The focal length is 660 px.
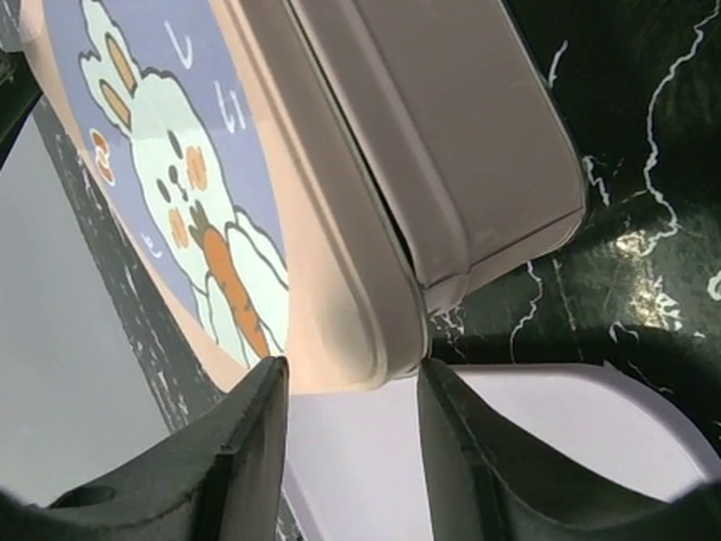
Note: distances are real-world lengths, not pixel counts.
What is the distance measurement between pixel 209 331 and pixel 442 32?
148 millimetres

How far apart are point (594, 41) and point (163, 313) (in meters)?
0.45

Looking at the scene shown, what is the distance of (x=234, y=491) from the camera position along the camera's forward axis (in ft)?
0.28

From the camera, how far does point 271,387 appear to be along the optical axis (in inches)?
4.96

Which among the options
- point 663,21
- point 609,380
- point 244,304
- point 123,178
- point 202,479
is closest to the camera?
point 202,479

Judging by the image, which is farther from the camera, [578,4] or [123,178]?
[123,178]

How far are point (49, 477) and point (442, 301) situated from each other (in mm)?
697

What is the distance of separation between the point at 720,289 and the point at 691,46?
2.13 inches

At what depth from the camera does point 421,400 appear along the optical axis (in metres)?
0.14

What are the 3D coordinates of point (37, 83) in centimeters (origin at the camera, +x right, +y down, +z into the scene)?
(-14.4, -8.4, 29.5)

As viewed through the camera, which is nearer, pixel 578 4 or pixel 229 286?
pixel 578 4

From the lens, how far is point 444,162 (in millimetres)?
145

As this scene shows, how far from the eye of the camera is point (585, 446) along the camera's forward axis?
0.643 feet

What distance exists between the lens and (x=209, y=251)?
21.1cm

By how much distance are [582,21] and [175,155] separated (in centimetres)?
12.0

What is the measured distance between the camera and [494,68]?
154mm

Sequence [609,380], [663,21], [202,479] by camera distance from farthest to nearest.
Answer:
[609,380], [663,21], [202,479]

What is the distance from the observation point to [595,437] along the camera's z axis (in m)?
0.19

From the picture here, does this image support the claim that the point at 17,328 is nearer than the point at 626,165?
No

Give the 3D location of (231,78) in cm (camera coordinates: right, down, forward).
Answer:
(-2.9, -4.3, 14.9)

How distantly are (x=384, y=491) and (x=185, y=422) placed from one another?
0.36m

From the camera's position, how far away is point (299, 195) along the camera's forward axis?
14.1 cm

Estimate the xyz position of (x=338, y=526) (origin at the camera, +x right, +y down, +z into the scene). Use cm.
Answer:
(-1.3, 15.4, 39.1)
